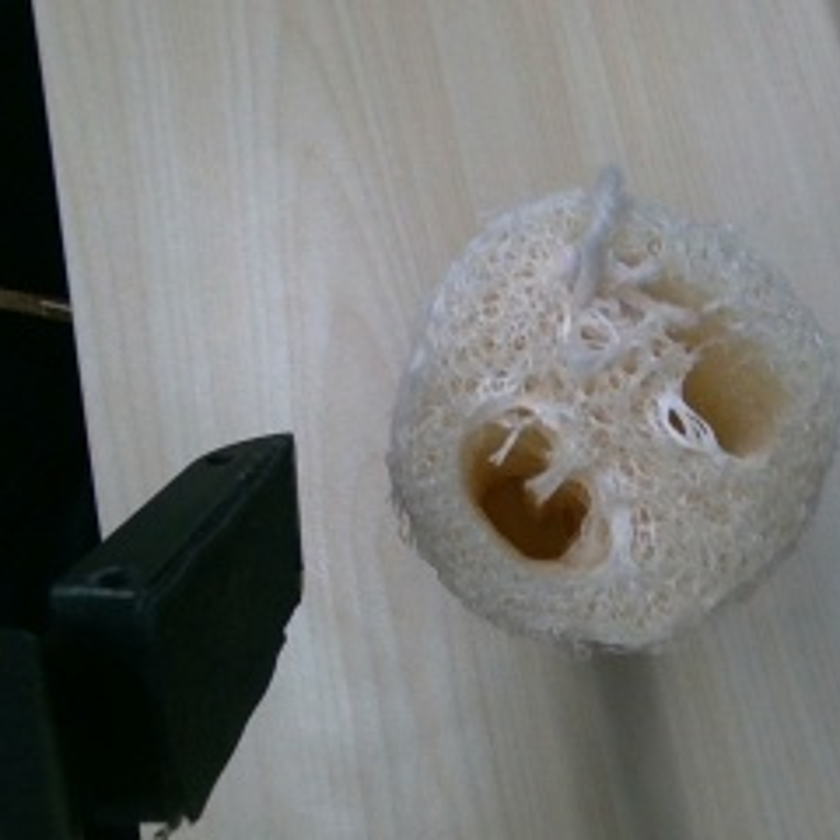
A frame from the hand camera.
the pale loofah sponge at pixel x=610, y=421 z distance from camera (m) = 0.100
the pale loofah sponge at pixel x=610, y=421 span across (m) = 0.057
